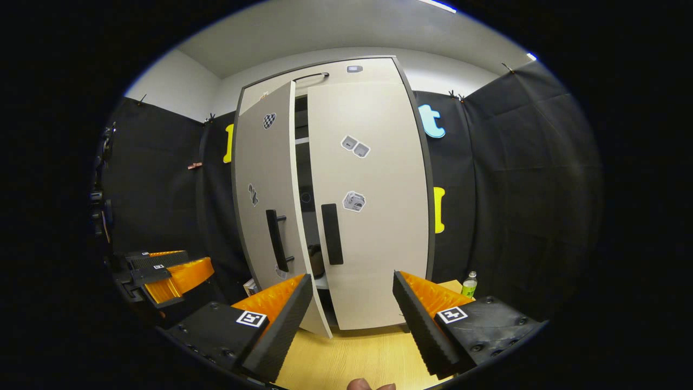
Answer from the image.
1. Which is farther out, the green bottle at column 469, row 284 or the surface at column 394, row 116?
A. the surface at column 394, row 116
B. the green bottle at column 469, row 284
B. the green bottle at column 469, row 284
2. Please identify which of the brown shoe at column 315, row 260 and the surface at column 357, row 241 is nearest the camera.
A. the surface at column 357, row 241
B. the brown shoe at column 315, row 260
A. the surface at column 357, row 241
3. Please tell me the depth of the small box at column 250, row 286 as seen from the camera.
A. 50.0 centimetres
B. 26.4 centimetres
A. 50.0 centimetres
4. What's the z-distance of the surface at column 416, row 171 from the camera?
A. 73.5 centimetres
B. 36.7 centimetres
B. 36.7 centimetres
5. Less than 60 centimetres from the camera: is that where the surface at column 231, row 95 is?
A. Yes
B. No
B. No
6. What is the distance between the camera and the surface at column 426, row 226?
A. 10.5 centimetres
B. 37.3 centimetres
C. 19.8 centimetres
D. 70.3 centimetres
B. 37.3 centimetres
